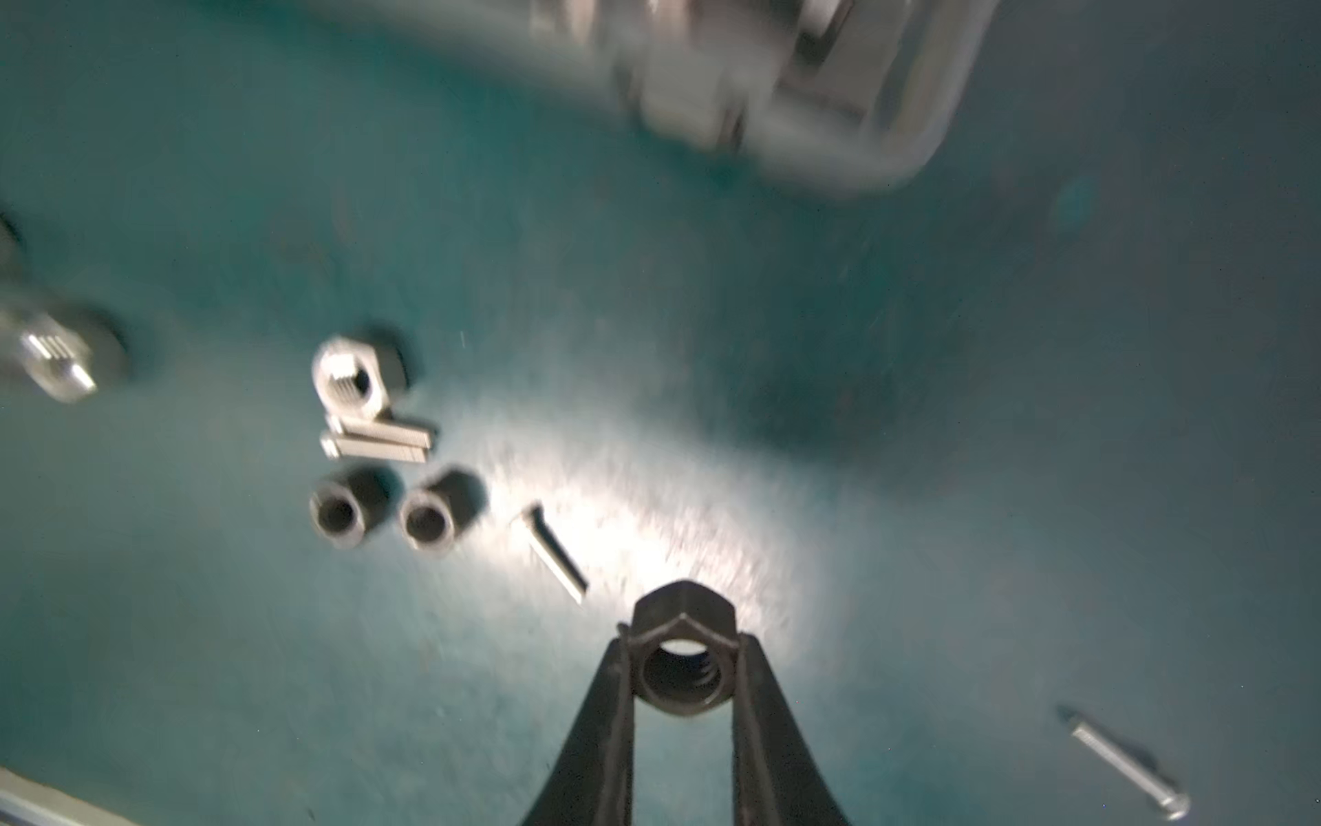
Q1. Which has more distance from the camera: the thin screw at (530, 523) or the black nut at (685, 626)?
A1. thin screw

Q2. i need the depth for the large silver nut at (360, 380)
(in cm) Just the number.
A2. 16.3

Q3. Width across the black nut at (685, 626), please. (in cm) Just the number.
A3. 1.9

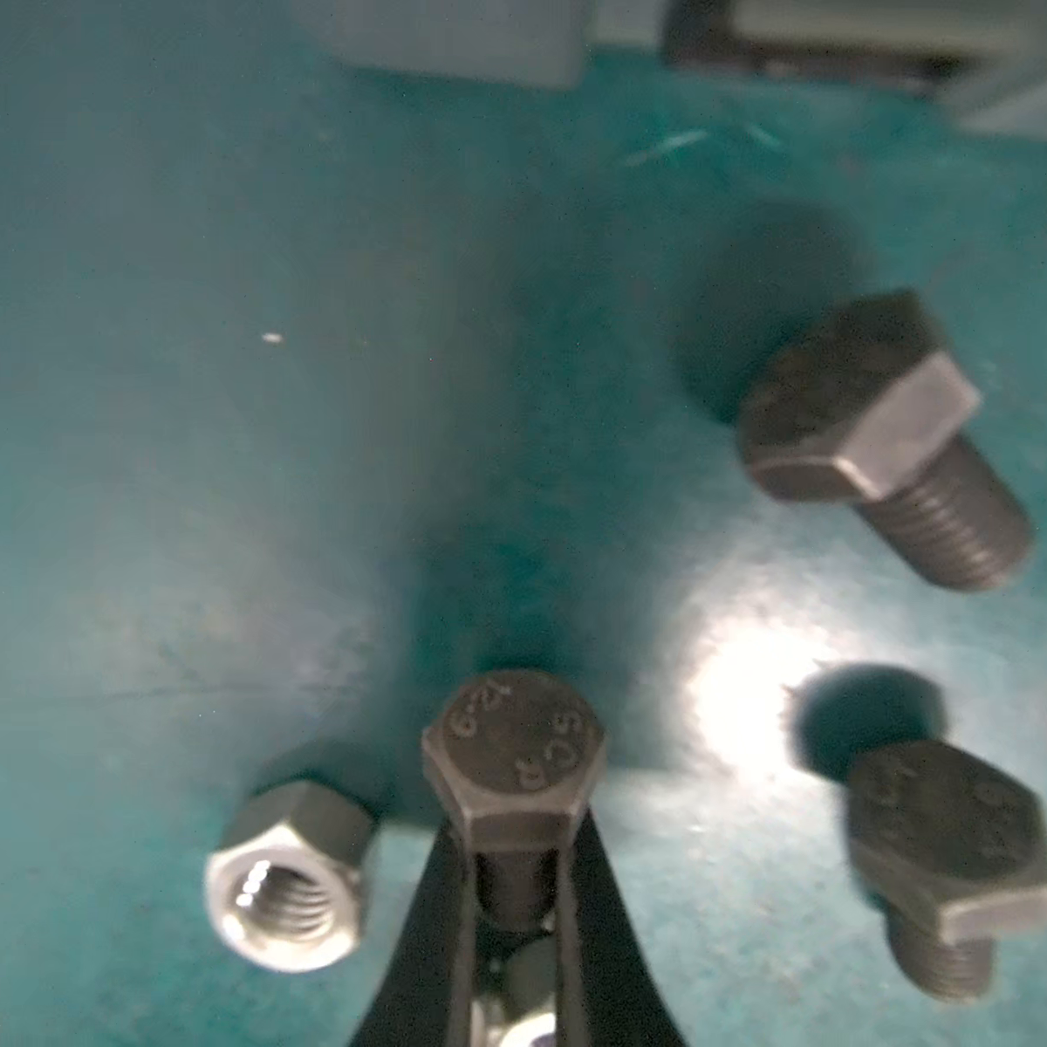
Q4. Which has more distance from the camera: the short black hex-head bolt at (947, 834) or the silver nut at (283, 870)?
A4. silver nut

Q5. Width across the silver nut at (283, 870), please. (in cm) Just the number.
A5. 2.4

